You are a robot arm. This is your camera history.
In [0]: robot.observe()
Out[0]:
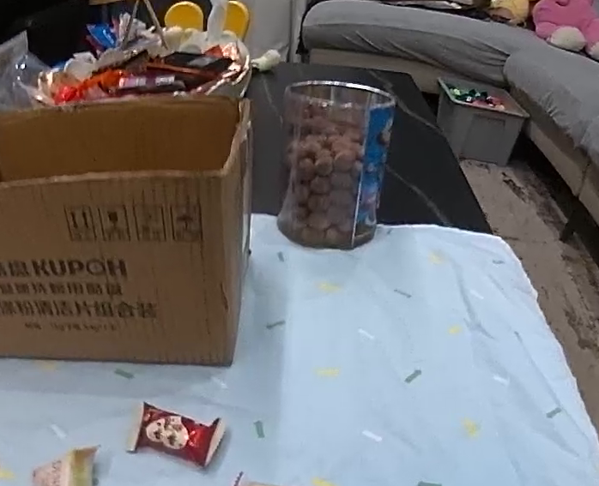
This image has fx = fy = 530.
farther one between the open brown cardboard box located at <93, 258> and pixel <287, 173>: Pixel <287, 173>.
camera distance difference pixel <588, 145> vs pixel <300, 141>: 27.8 inches.
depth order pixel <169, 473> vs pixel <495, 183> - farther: Pixel <495, 183>.
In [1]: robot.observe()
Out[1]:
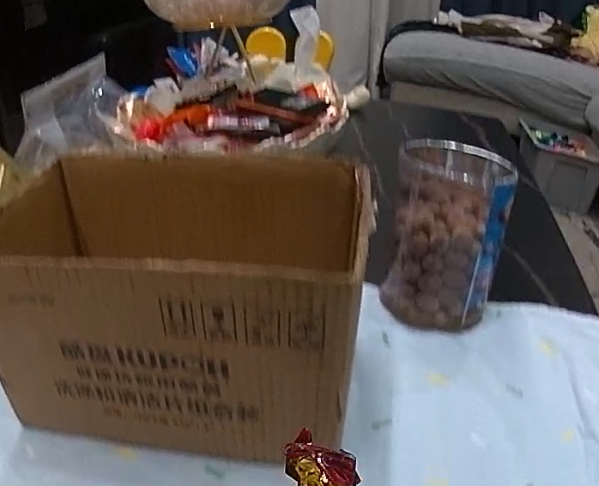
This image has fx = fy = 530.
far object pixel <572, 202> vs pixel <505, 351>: Pixel <572, 202>.
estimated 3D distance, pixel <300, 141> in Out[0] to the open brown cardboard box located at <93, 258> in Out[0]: 8.8 inches.
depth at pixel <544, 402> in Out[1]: 14.4 inches.
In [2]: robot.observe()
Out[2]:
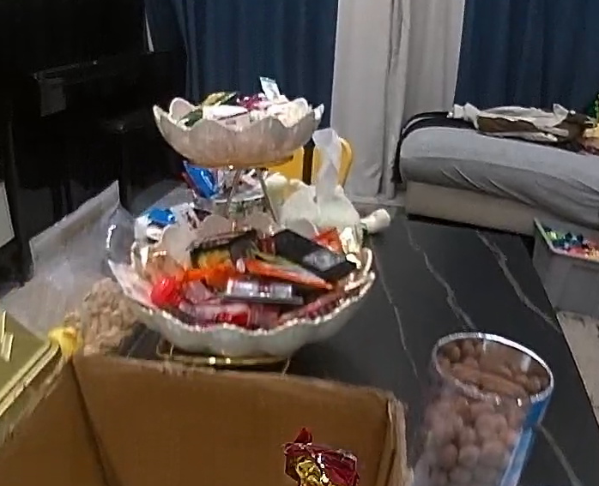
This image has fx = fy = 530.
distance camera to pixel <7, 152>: 62.2 inches.
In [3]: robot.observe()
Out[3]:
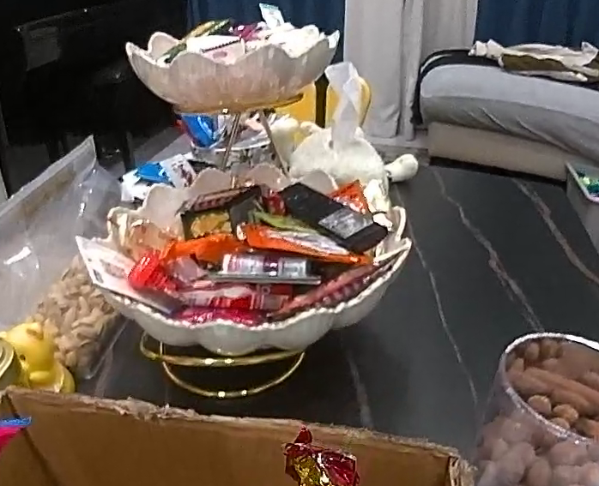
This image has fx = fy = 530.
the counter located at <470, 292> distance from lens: 22.9 inches.
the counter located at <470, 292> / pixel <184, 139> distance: 84.8 inches.
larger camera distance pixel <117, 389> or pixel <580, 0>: Pixel <580, 0>.
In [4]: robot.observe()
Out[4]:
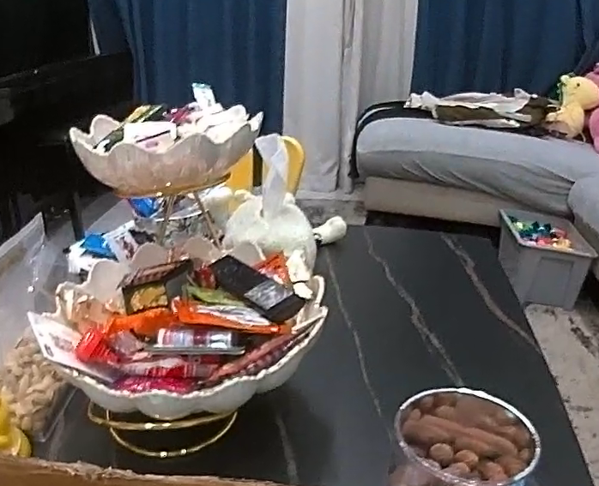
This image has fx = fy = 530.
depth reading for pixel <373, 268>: 33.0 inches.
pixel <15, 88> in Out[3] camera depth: 58.1 inches.
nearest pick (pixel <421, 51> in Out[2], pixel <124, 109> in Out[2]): Pixel <124, 109> in Out[2].
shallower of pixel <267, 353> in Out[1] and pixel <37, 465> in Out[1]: Pixel <267, 353> in Out[1].
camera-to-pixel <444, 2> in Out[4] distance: 89.8 inches.
